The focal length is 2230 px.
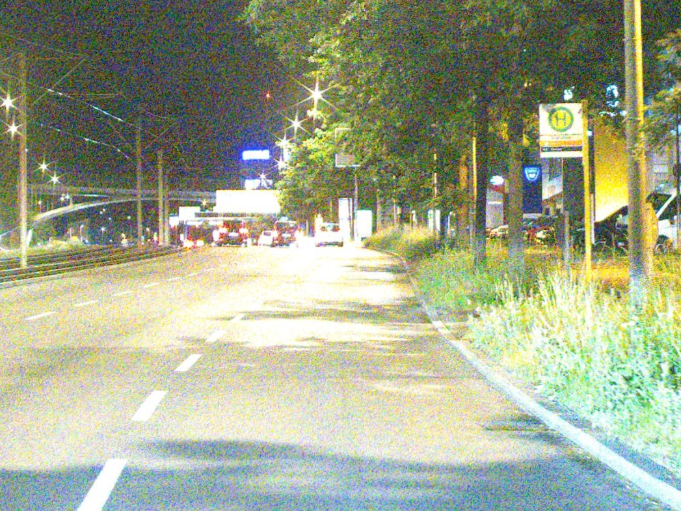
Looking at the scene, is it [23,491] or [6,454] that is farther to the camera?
[6,454]

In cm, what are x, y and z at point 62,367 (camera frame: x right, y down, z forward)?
(-299, 119, 2394)

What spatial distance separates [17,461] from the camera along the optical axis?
569 inches

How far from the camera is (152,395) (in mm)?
20314

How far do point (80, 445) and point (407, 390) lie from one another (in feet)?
19.4

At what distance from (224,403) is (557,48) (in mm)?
22957

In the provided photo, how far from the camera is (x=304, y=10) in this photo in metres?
41.5

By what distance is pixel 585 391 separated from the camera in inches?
700

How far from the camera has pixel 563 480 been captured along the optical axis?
1377 centimetres

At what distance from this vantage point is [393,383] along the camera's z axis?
873 inches

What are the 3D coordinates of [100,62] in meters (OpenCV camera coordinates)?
(-8.33, -6.66, 77.34)

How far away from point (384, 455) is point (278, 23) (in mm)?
26288

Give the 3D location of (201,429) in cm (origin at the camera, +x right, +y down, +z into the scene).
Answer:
(-106, 131, 1687)

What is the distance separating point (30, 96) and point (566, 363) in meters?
59.1

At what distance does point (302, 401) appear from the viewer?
19759 millimetres

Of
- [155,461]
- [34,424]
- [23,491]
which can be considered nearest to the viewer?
[23,491]

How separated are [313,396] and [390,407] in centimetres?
136

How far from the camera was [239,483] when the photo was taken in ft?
44.5

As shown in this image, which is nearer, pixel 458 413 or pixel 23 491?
pixel 23 491

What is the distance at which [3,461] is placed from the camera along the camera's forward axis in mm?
14599

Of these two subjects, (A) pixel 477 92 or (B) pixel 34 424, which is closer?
(B) pixel 34 424

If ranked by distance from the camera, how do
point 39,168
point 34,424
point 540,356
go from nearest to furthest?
point 34,424 → point 540,356 → point 39,168

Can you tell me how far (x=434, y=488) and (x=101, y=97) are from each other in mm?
65101
